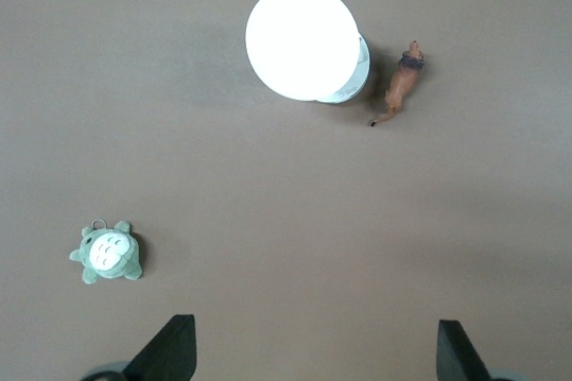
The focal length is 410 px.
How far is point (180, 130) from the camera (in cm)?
66.0
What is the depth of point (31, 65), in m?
0.66
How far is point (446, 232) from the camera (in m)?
0.66
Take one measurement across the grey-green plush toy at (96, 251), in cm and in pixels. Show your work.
True span ≈ 11.6 cm
Edges: (70, 254), (138, 247)
Apparent span = √((138 - 70)² + (254 - 247)²) = 68 px
